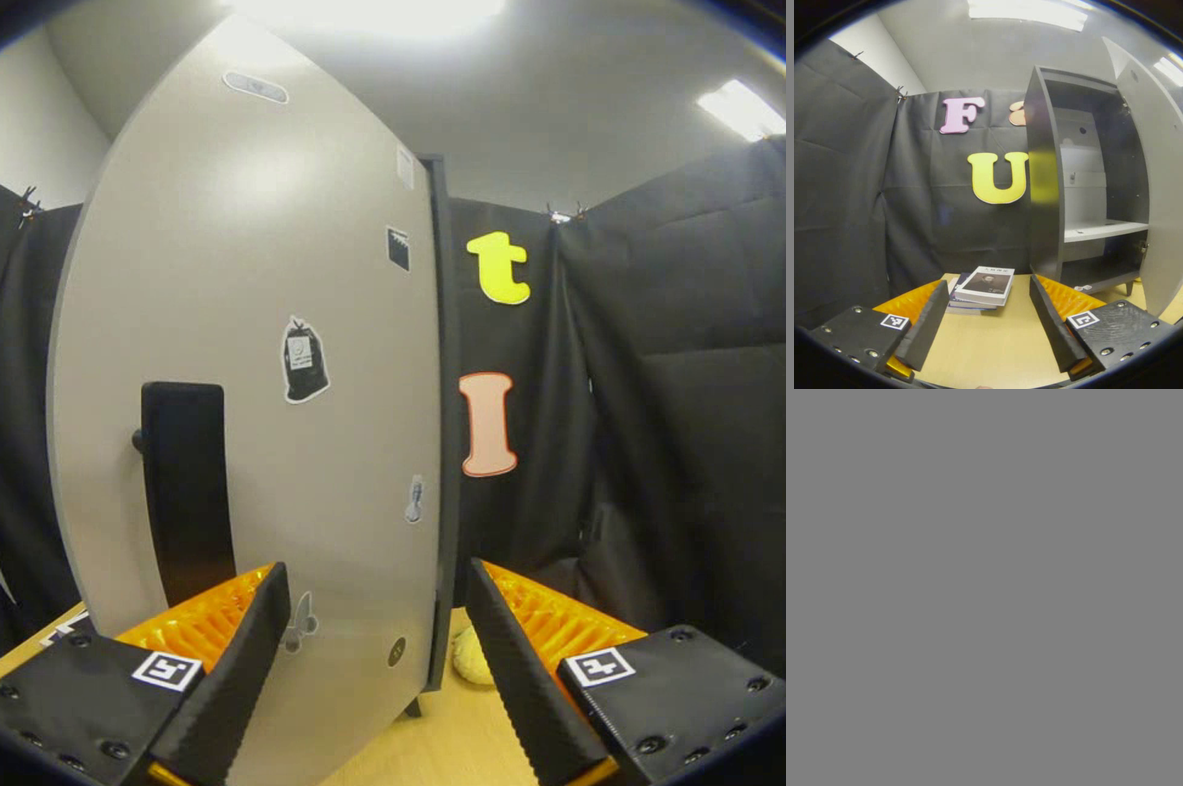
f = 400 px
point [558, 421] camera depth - 105.4 centimeters
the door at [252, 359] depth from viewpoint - 18.3 centimeters
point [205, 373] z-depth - 15.6 centimeters
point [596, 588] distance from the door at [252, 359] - 115.1 centimeters
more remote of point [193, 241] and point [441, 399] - Point [441, 399]
